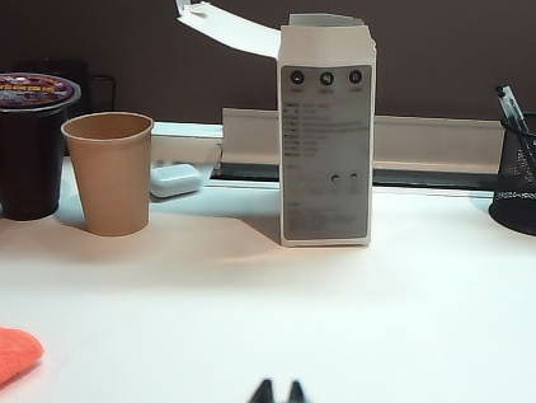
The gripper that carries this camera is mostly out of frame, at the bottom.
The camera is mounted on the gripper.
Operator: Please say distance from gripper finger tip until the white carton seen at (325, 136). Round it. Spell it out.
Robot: thirty-eight centimetres
